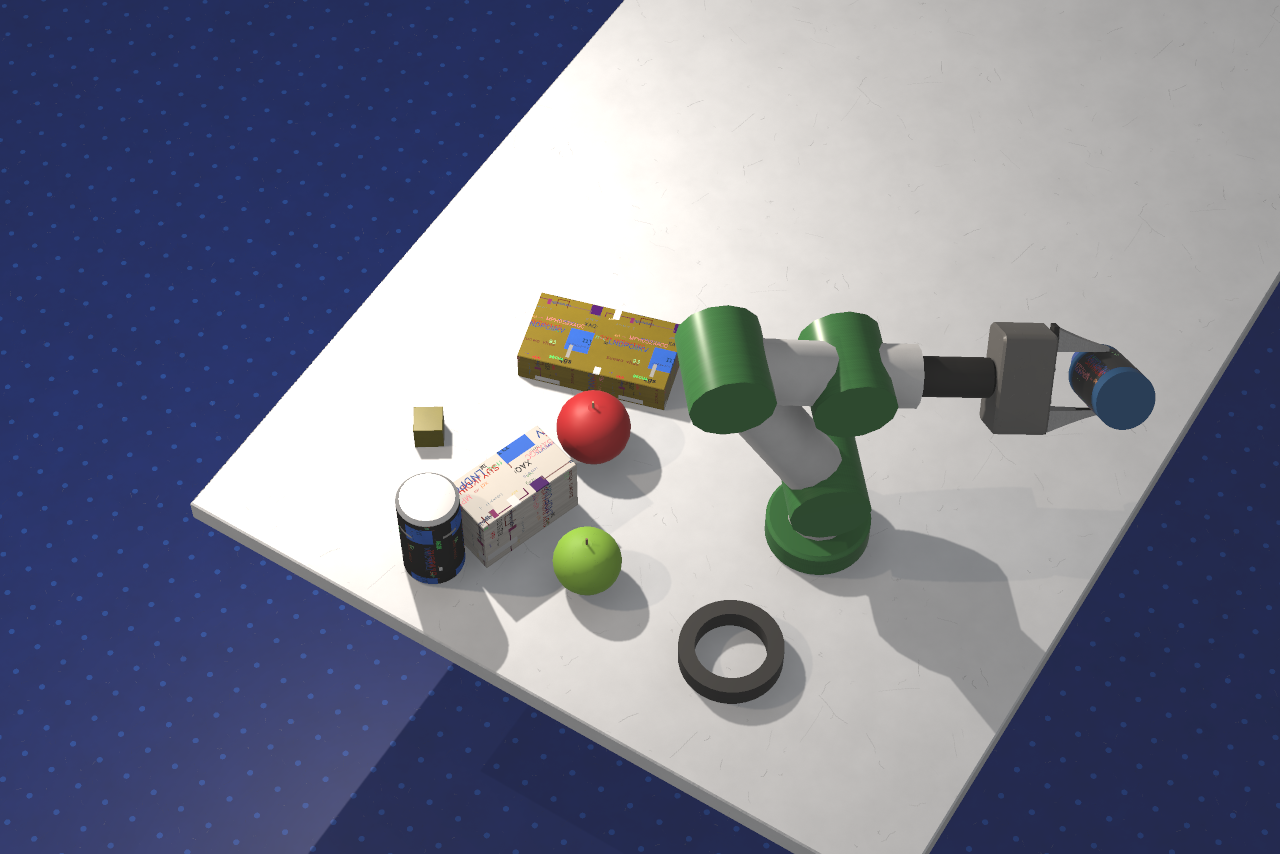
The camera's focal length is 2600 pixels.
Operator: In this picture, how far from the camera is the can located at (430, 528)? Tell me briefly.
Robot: Roughly 2.6 m.
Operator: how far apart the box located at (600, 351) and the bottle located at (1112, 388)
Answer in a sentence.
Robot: I get 0.6 m.
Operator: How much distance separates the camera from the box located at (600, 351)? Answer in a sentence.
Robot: Its depth is about 2.9 m.
